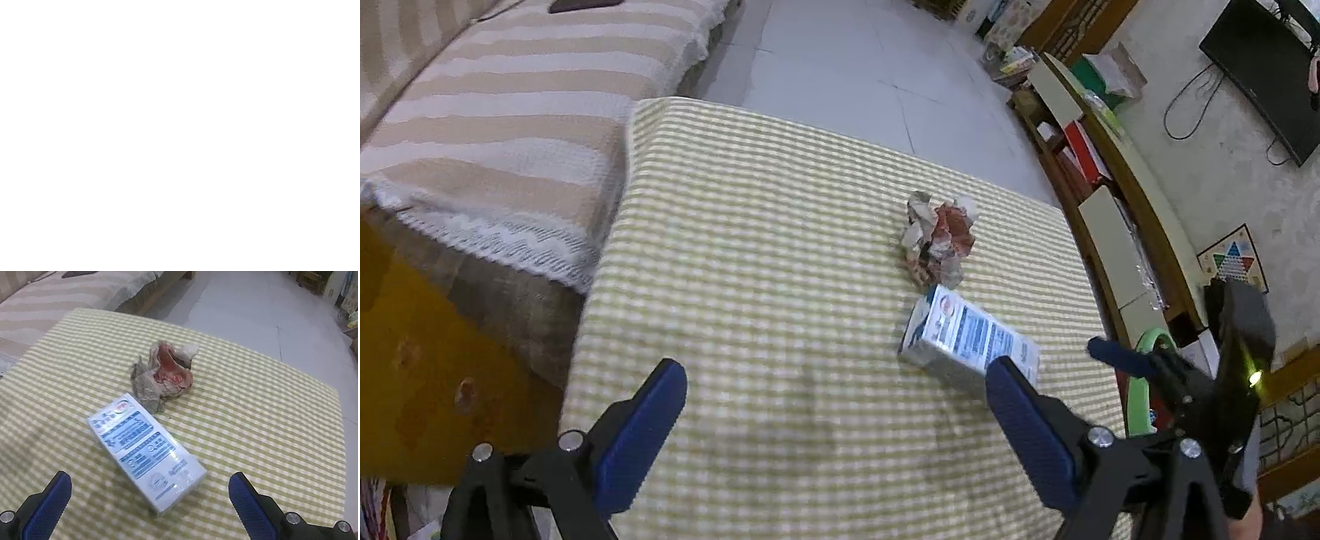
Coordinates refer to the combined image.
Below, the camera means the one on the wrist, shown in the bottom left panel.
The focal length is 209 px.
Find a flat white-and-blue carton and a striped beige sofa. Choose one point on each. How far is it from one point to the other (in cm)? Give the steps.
Flat white-and-blue carton: at (146, 458), depth ≈ 16.1 cm
Striped beige sofa: at (30, 291), depth ≈ 62.2 cm
Difference in the image plane ≈ 71.2 cm
Depth difference = 62.2 - 16.1 = 46.1 cm
Distance = sqrt(difference in the image plane^2 + depth difference^2) = sqrt(71.2^2 + 46.1^2) = 84.8 cm
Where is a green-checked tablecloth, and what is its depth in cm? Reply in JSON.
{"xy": [251, 427], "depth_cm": 21.5}
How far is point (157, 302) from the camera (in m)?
1.225
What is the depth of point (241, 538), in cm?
15.5
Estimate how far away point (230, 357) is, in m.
0.274
